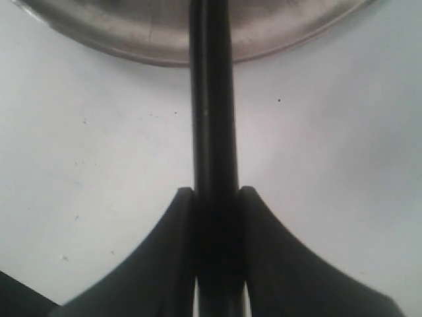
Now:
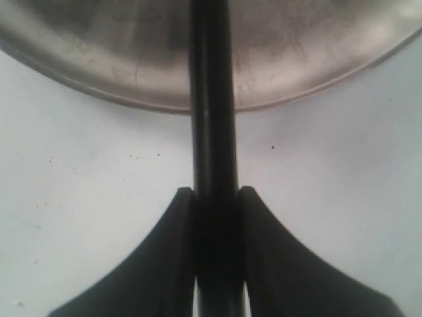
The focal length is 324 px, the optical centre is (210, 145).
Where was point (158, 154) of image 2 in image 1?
[175, 113]
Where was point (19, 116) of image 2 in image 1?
[56, 85]
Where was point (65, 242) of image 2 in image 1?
[101, 197]
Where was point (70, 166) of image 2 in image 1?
[101, 127]
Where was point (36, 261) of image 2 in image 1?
[77, 216]
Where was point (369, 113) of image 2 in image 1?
[370, 57]
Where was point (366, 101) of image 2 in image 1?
[365, 46]
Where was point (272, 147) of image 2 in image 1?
[278, 100]
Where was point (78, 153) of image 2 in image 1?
[107, 115]
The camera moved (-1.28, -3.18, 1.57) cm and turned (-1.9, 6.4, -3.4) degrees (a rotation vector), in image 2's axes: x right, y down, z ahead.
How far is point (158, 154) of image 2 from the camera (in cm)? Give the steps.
In image 1: (175, 113)
Lens distortion: small
Corrected for the turn = (175, 113) rotated by (1.9, -6.4, 3.4) degrees = (140, 98)
Shift in y = 98 - 154 = -56 px
Pixels from centre = 98 - 145 = -47 px
Depth = (focal length × move down - pixels from centre × move ahead) / shift = (324 × (-3.18) - (-47) × 1.57) / (-56) = (-1030.32 - (-73.79)) / (-56) = -956.53 / (-56) = 17.1 cm
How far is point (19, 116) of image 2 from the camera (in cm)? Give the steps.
In image 1: (56, 85)
Lens distortion: small
Corrected for the turn = (56, 85) rotated by (1.9, -6.4, 3.4) degrees = (12, 59)
Shift in y = 59 - 116 = -57 px
Pixels from centre = 59 - 145 = -86 px
Depth = (focal length × move down - pixels from centre × move ahead) / shift = (324 × (-3.18) - (-86) × 1.57) / (-57) = (-1030.32 - (-135.02)) / (-57) = -895.3 / (-57) = 15.7 cm
